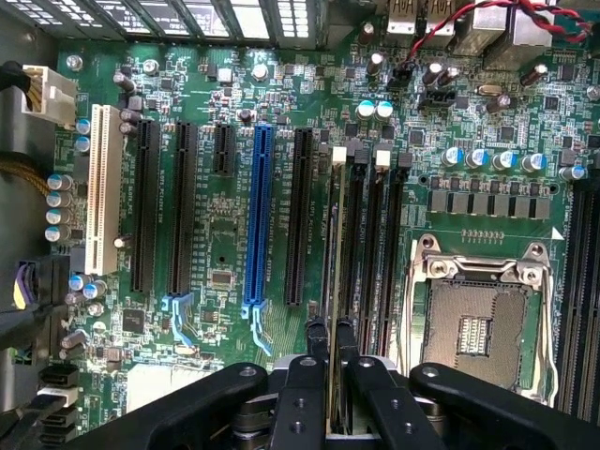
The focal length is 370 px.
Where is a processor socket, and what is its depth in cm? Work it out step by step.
Position in the image: (479, 320)
Edges: (404, 294), (551, 325)
Span in the image = √((551 − 404)² + (325 − 294)²) = 150 px
True span ≈ 7.7 cm
Distance = focal length × true span / span in the image = 370 × 7.7 / 150 = 19.0 cm
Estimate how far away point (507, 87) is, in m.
0.19
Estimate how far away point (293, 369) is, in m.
0.11
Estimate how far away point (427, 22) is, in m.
0.17
